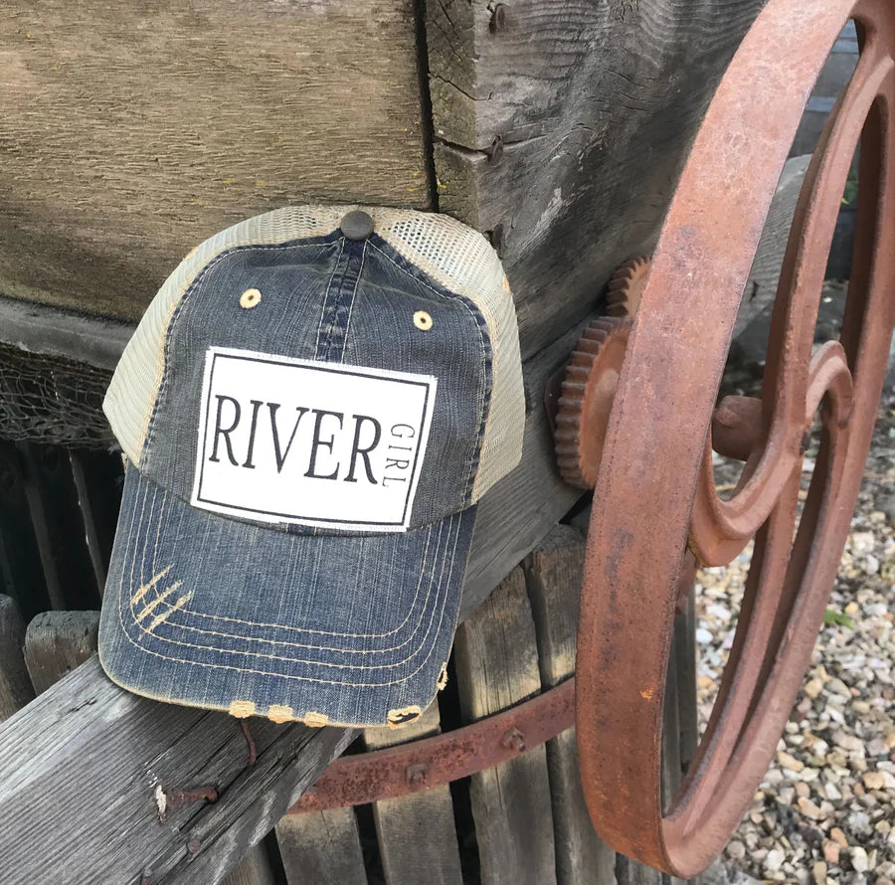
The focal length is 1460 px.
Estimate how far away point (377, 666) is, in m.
0.635
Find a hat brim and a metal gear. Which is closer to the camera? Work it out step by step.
Hat brim: pixel (278, 614), depth ≈ 63.4 cm
Metal gear: pixel (588, 400), depth ≈ 79.5 cm
Depths: 63.4 < 79.5
Closer to the camera: hat brim
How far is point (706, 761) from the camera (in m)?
0.831
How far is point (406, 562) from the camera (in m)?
0.659
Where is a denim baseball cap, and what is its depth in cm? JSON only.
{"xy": [310, 464], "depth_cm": 64.8}
